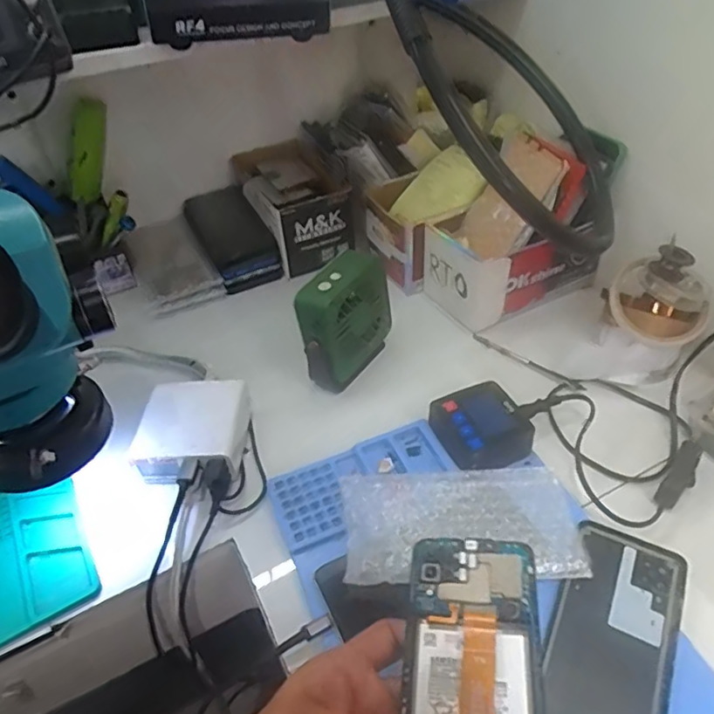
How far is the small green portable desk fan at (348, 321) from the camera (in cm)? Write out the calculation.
Endpoints: (340, 253), (340, 392)
True size ≈ 13.4 cm
Size in pixels = 392 − 253 = 139 px
Focal length ≈ 570 px
Distance from the camera = focal length × true size ÷ size in pixels = 570 × 13.4 ÷ 139 = 54.9 cm
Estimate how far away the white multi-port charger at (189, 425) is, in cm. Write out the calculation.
Endpoints: (132, 440), (246, 439)
True size ≈ 10.0 cm
Size in pixels = √((246 − 132)² + (440 − 439)²) = 114 px
Distance from the camera = focal length × true size ÷ size in pixels = 570 × 10.0 ÷ 114 = 50.0 cm
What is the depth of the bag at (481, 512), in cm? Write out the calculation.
Endpoints: (346, 528), (579, 520)
True size ≈ 17.5 cm
Size in pixels = √((579 − 346)² + (528 − 520)²) = 233 px
Distance from the camera = focal length × true size ÷ size in pixels = 570 × 17.5 ÷ 233 = 42.8 cm
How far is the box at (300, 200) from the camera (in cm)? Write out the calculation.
Endpoints: (253, 148), (318, 269)
True size ≈ 17.8 cm
Size in pixels = √((318 − 253)² + (269 − 148)²) = 137 px
Distance from the camera = focal length × true size ÷ size in pixels = 570 × 17.8 ÷ 137 = 74.1 cm
